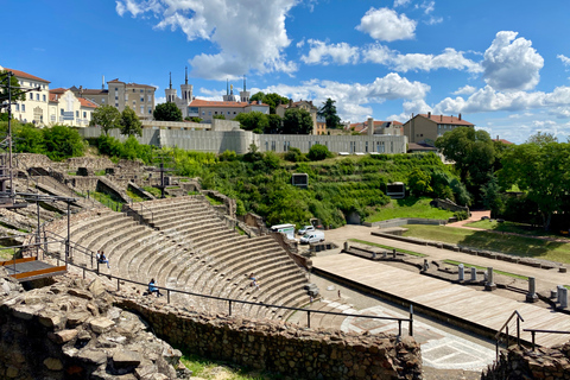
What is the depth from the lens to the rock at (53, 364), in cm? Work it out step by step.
Edges: (43, 362), (63, 365)
Real size parallel to the image plane ≈ 36.1 cm
Size in pixels = √((63 - 43)² + (365 - 362)²) = 20 px
Focal length ≈ 390 px
Depth = focal length × real size / size in pixels = 390 × 36.1 / 20 = 704.0 cm
